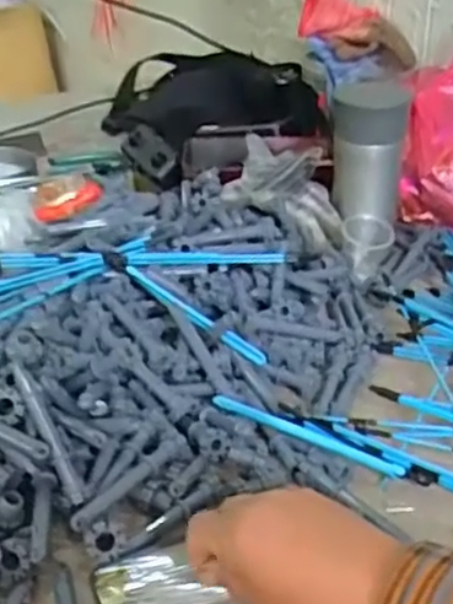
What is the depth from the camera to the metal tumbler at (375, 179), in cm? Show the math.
Opposite edges: (368, 80), (368, 279)
Physical size across the view ≈ 19.7 cm
Size in the image = 279 - 80 = 199 px
Focal length ≈ 780 px
Distance from the camera = focal length × physical size / size in the image = 780 × 19.7 / 199 = 77.2 cm
